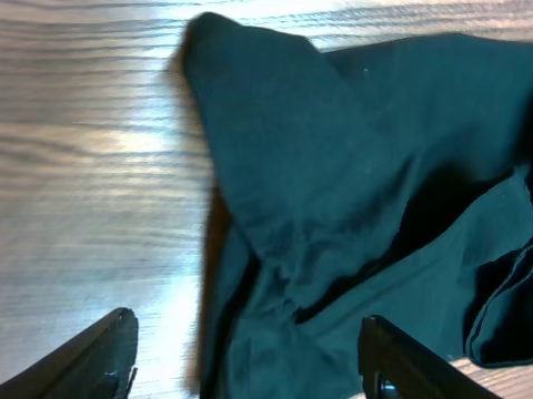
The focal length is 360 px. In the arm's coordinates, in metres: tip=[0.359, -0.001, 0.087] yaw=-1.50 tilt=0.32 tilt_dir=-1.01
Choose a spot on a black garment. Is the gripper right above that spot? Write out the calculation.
Black garment: at (399, 149)
Spot straight below the gripper: (194, 208)
Offset right in the image ≈ 0.118 m
Offset up in the image ≈ 0.028 m
Image right, in the arm's axes = (cos(yaw), sin(yaw)) = (cos(-1.50), sin(-1.50)) = (0.071, -0.997)
Image up, in the arm's axes = (-sin(yaw), cos(yaw)) = (0.997, 0.071)
Move = offset right * image right + offset up * image up = 0.118 * (0.071, -0.997) + 0.028 * (0.997, 0.071) = (0.036, -0.116) m
New position = tip + move = (0.359, -0.001) + (0.036, -0.116) = (0.395, -0.117) m
Distance to move = sqrt(0.036^2 + (-0.116)^2) = 0.121 m
Lined up (within 0.02 m)? 0.121 >= 0.02, so no
